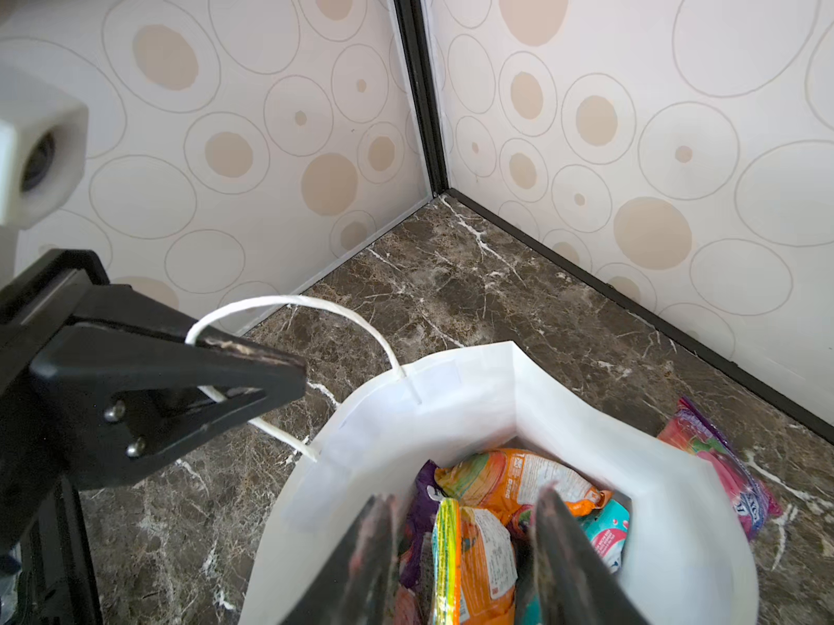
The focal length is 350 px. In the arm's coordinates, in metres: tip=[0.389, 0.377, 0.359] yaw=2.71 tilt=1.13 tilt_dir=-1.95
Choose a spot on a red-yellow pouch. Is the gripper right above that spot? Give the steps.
Red-yellow pouch: pixel (474, 557)
Spot straight below the gripper: (487, 561)
Gap right in the image ~ -0.008 m
Gap up in the image ~ 0.001 m
Image right, in the arm's axes = (cos(yaw), sin(yaw)) = (cos(2.71), sin(2.71)) = (-0.908, 0.418)
Image up, in the arm's axes = (-sin(yaw), cos(yaw)) = (-0.418, -0.908)
Move = gap right * image right + gap up * image up = -0.008 * (-0.908, 0.418) + 0.001 * (-0.418, -0.908) = (0.007, -0.004) m
Goal = tip + move = (0.389, 0.377) + (0.007, -0.004) = (0.396, 0.373) m
Length of the move = sqrt(0.007**2 + (-0.004)**2) = 0.008 m
Lined up (within 0.02 m)? 0.008 < 0.02, so yes
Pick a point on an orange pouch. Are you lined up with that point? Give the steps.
Orange pouch: pixel (509, 477)
Spot straight below the gripper: (487, 561)
Gap right in the image ~ 0.018 m
Gap up in the image ~ 0.066 m
Image right, in the arm's axes = (cos(yaw), sin(yaw)) = (cos(2.71), sin(2.71)) = (-0.908, 0.418)
Image up, in the arm's axes = (-sin(yaw), cos(yaw)) = (-0.418, -0.908)
Move = gap right * image right + gap up * image up = 0.018 * (-0.908, 0.418) + 0.066 * (-0.418, -0.908) = (-0.044, -0.052) m
Goal = tip + move = (0.389, 0.377) + (-0.044, -0.052) = (0.345, 0.325) m
Length of the move = sqrt((-0.044)**2 + (-0.052)**2) = 0.068 m
Lined up (within 0.02 m)? 0.068 >= 0.02, so no
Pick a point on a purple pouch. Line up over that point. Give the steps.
Purple pouch: pixel (420, 513)
Spot straight below the gripper: (487, 561)
Gap right in the image ~ -0.054 m
Gap up in the image ~ 0.033 m
Image right, in the arm's axes = (cos(yaw), sin(yaw)) = (cos(2.71), sin(2.71)) = (-0.908, 0.418)
Image up, in the arm's axes = (-sin(yaw), cos(yaw)) = (-0.418, -0.908)
Move = gap right * image right + gap up * image up = -0.054 * (-0.908, 0.418) + 0.033 * (-0.418, -0.908) = (0.035, -0.053) m
Goal = tip + move = (0.389, 0.377) + (0.035, -0.053) = (0.424, 0.324) m
Length of the move = sqrt(0.035**2 + (-0.053)**2) = 0.064 m
Already lined up (within 0.02 m)? 0.064 >= 0.02, so no
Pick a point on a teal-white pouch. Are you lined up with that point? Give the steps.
Teal-white pouch: pixel (608, 534)
Spot straight below the gripper: (487, 561)
Gap right in the image ~ 0.086 m
Gap up in the image ~ 0.019 m
Image right, in the arm's axes = (cos(yaw), sin(yaw)) = (cos(2.71), sin(2.71)) = (-0.908, 0.418)
Image up, in the arm's axes = (-sin(yaw), cos(yaw)) = (-0.418, -0.908)
Move = gap right * image right + gap up * image up = 0.086 * (-0.908, 0.418) + 0.019 * (-0.418, -0.908) = (-0.086, 0.019) m
Goal = tip + move = (0.389, 0.377) + (-0.086, 0.019) = (0.303, 0.396) m
Length of the move = sqrt((-0.086)**2 + 0.019**2) = 0.088 m
Lined up (within 0.02 m)? 0.088 >= 0.02, so no
